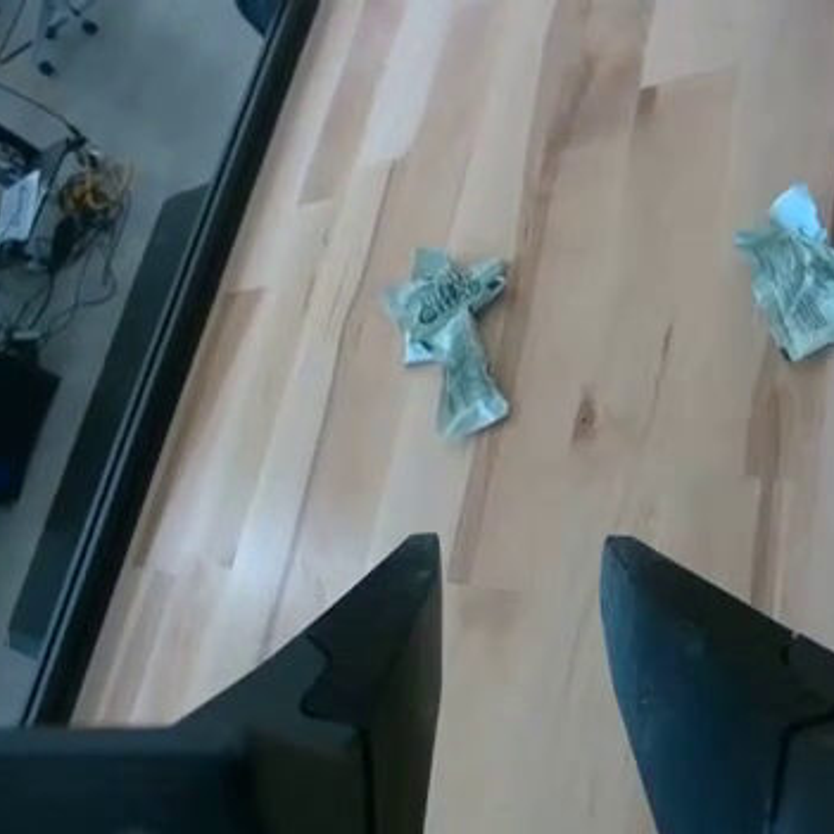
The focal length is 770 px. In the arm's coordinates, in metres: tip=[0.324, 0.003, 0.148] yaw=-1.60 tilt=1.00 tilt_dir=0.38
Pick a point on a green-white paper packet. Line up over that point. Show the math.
Green-white paper packet: pixel (809, 286)
Going straight down, the gripper lands at: (761, 726)
Error right in the picture ≈ 0.043 m
Error up in the picture ≈ 0.130 m
Picture right, in the arm's axes = (cos(yaw), sin(yaw)) = (cos(-1.60), sin(-1.60)) = (-0.029, -1.000)
Picture up, in the arm's axes = (-sin(yaw), cos(yaw)) = (1.000, -0.029)
Move = error right × picture right + error up × picture up = 0.043 × (-0.029, -1.000) + 0.130 × (1.000, -0.029) = (0.129, -0.047) m
Goal = tip + move = (0.324, 0.003) + (0.129, -0.047) = (0.453, -0.044) m
Length of the move = √(0.129² + (-0.047)²) = 0.137 m
Lined up before the move (within 0.02 m)? 0.137 ≥ 0.02, so no
